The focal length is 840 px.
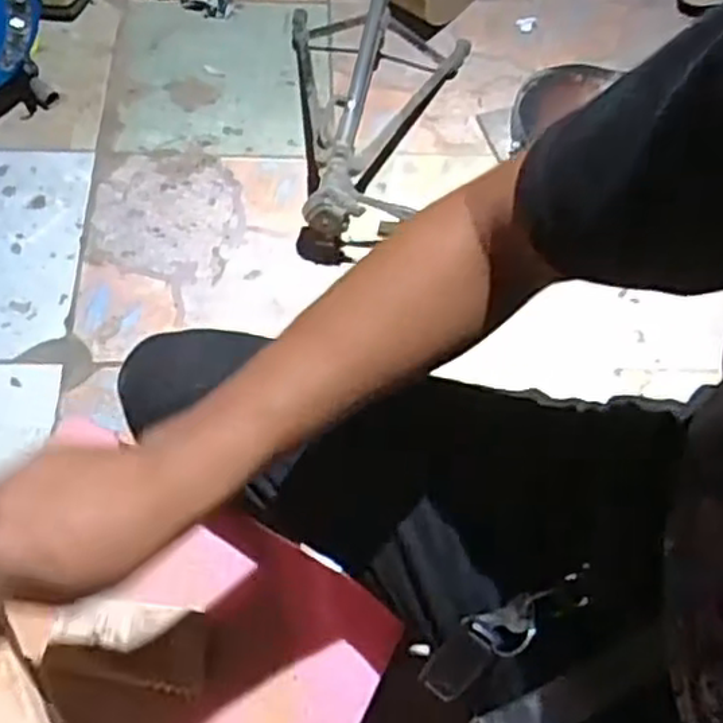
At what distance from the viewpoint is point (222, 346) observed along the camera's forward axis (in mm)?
704

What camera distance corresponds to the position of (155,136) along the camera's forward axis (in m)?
1.404

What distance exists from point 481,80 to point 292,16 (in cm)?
36.9

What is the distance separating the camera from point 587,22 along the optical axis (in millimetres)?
1632

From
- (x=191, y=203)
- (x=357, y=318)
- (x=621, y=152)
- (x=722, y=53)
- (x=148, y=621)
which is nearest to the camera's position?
(x=722, y=53)

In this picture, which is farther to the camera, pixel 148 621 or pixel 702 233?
pixel 148 621

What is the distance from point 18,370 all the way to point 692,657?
988mm

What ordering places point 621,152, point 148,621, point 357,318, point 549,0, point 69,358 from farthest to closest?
point 549,0
point 69,358
point 148,621
point 357,318
point 621,152

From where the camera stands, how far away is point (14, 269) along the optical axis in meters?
1.251

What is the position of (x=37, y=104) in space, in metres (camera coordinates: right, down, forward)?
(-0.555, -0.440, 1.357)

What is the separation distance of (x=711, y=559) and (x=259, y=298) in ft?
2.978

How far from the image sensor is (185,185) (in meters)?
1.344

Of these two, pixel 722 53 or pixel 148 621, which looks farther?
pixel 148 621

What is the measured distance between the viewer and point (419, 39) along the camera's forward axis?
149.8cm

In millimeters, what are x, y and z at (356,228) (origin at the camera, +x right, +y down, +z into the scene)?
(-10, -209, 1300)

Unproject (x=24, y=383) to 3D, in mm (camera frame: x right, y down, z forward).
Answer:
(-485, 31, 1178)

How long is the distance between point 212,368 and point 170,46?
1.013 meters

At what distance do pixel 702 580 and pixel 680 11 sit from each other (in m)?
1.467

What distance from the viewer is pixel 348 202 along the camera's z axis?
47.38 inches

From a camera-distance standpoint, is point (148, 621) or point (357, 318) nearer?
point (357, 318)

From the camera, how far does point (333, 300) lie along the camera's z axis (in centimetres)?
44.6

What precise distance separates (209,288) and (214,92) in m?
0.427

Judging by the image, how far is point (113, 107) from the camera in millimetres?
1415
